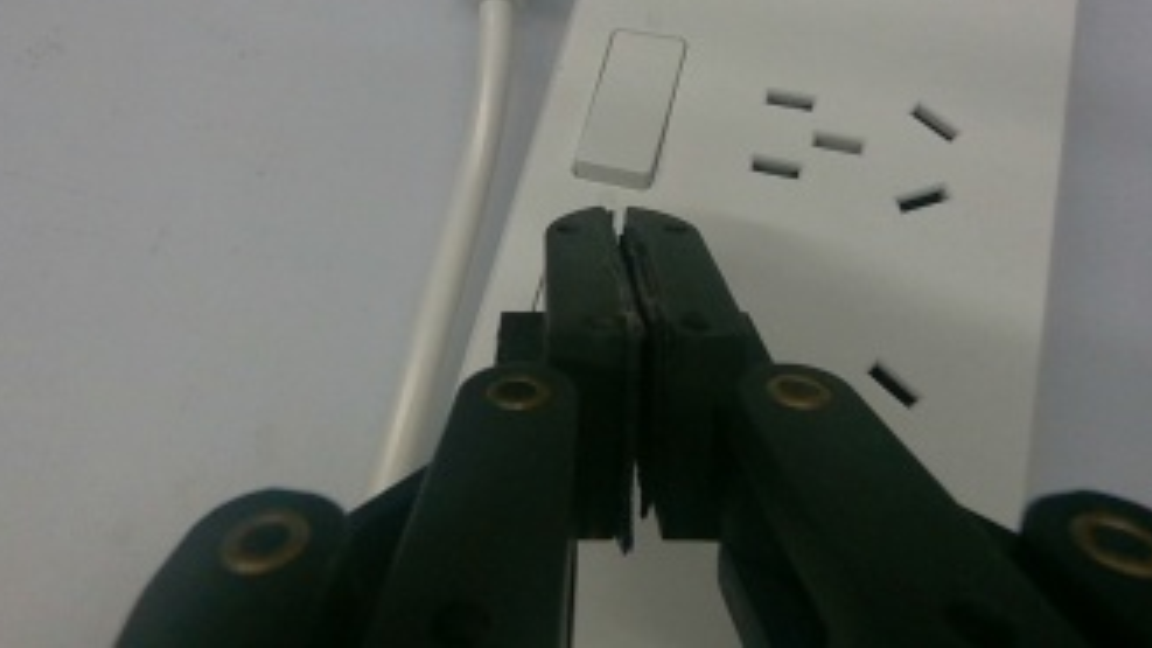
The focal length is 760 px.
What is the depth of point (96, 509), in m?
0.155
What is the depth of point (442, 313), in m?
0.138
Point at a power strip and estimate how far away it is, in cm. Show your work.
Pixel: (803, 96)
Opposite edges: (570, 29), (1055, 168)
Apparent size = sqrt((1055 - 570)**2 + (168 - 29)**2) = 505 px
Actual size ~ 8.3 cm
Distance = focal length * actual size / apparent size = 760 * 8.3 / 505 = 12.5 cm
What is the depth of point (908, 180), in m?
0.122
